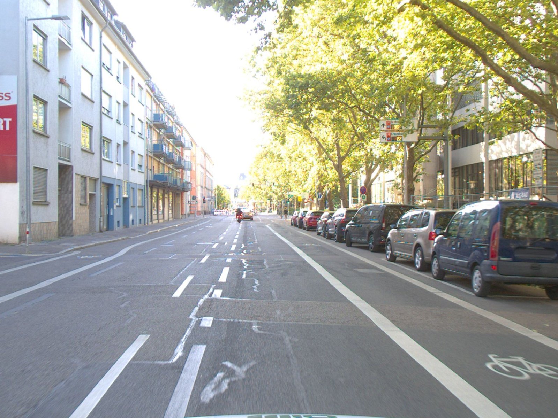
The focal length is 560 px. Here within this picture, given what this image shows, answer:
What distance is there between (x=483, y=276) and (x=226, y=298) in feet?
15.8

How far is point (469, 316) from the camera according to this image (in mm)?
8219

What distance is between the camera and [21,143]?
2194cm

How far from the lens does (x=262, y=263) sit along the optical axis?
49.3ft

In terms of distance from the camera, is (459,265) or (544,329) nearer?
(544,329)

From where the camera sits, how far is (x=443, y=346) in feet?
20.8

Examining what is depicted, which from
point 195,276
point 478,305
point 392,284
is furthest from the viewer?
point 195,276

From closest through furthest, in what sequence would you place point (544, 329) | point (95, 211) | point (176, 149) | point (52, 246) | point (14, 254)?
1. point (544, 329)
2. point (14, 254)
3. point (52, 246)
4. point (95, 211)
5. point (176, 149)

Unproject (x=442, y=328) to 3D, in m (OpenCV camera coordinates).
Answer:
(2.12, 1.48, 7.38)

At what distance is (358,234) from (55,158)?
1428cm

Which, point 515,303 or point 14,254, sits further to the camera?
point 14,254

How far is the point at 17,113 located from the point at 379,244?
14896mm

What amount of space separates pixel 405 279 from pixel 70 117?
72.1 feet

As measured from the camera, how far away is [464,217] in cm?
1186

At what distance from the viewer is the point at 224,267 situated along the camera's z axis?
1407 cm

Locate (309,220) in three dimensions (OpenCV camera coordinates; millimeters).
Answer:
(2288, 828, 41699)

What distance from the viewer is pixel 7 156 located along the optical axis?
2177cm

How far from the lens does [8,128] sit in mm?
21774

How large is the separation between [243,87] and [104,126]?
64.9ft

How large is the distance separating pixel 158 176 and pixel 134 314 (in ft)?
153

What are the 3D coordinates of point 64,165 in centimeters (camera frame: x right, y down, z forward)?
(-1105, -214, 2866)

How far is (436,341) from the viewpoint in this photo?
21.6 feet
